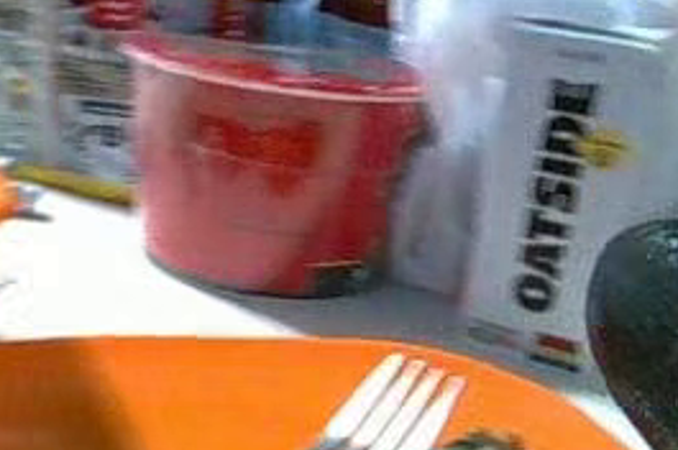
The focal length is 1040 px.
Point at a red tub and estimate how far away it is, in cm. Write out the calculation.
Position in the image: (275, 149)
Endpoints: (140, 155), (392, 182)
Apparent size = √((392 − 140)² + (182 − 155)²) = 253 px
Physical size ≈ 9.8 cm
Depth = focal length × physical size ÷ apparent size = 1040 × 9.8 ÷ 253 = 40.3 cm
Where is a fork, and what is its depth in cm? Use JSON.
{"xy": [387, 425], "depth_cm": 26.1}
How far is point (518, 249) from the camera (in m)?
0.351
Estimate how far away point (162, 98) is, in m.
0.390
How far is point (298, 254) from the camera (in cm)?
38.7
